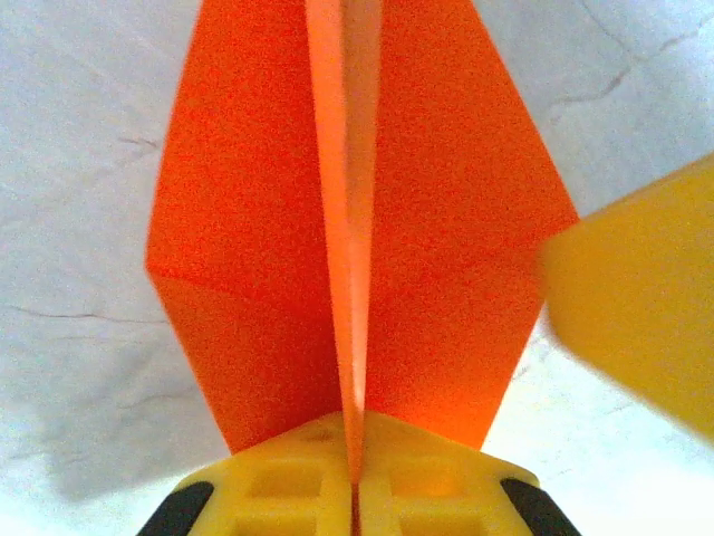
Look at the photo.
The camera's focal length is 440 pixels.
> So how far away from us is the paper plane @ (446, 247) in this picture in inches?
~4.3 inches
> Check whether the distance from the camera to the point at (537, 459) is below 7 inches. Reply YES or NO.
YES
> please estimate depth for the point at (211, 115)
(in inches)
~3.8 inches
